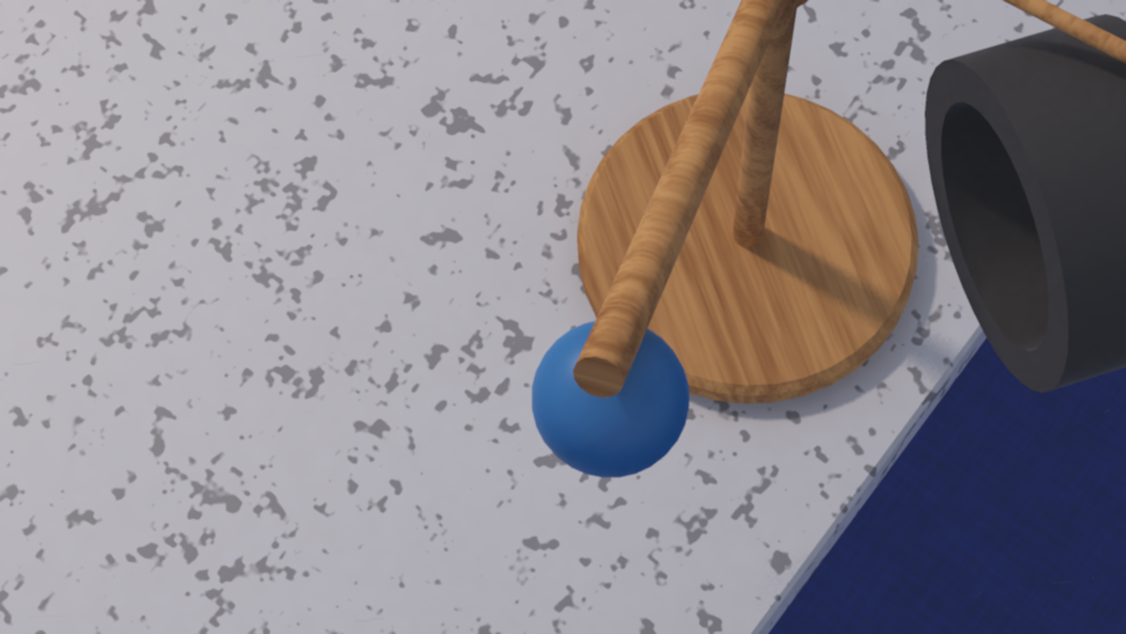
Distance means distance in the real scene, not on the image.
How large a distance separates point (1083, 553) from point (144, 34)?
0.798m

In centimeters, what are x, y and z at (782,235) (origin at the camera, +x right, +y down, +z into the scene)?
(8.4, -3.1, 86.2)

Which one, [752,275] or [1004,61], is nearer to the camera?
[1004,61]

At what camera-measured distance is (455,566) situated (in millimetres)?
825

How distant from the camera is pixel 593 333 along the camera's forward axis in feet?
1.754

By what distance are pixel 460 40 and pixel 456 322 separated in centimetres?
12.6

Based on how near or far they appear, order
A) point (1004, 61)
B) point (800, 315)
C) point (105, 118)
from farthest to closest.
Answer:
point (105, 118), point (800, 315), point (1004, 61)

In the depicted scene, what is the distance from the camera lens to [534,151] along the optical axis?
2.934 feet

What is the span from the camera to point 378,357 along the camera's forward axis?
2.819ft

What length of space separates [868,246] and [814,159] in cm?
4.2

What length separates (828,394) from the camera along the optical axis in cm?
85.0

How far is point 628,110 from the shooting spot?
2.956 ft

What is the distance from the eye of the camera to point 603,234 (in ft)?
2.833

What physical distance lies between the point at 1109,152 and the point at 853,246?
0.827ft

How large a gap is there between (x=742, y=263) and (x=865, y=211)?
5.3 cm

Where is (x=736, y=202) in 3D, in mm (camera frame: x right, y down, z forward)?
(65, -43, 836)

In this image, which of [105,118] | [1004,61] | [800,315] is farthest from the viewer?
[105,118]

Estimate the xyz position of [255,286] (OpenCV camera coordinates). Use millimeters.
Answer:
(-120, -12, 872)

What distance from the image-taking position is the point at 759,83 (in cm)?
74.7

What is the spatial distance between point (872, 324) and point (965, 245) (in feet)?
0.503

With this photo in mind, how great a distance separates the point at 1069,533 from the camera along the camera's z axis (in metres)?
1.474

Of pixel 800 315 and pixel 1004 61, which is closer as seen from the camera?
pixel 1004 61
